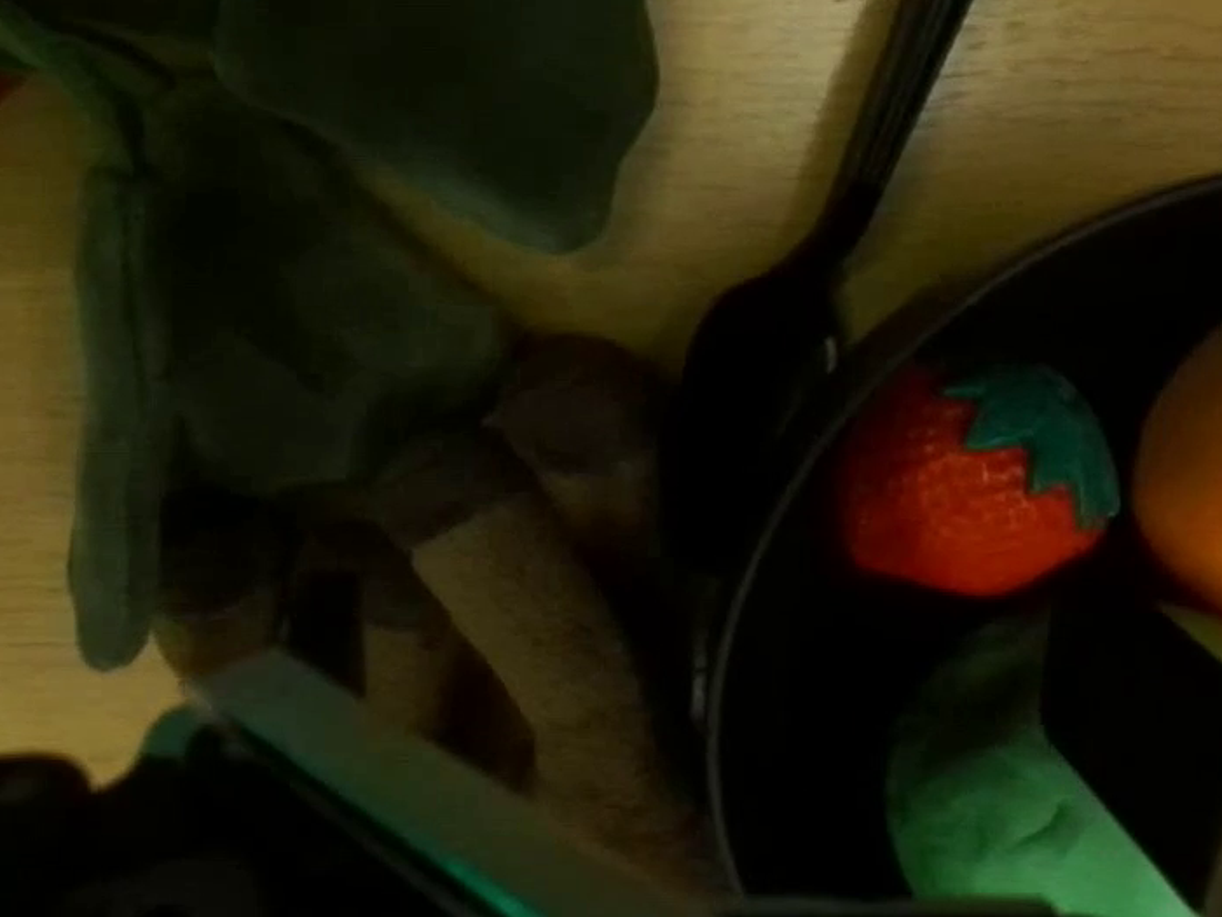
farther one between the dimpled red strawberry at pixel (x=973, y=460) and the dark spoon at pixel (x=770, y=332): dark spoon
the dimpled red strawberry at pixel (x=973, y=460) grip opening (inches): 1.7
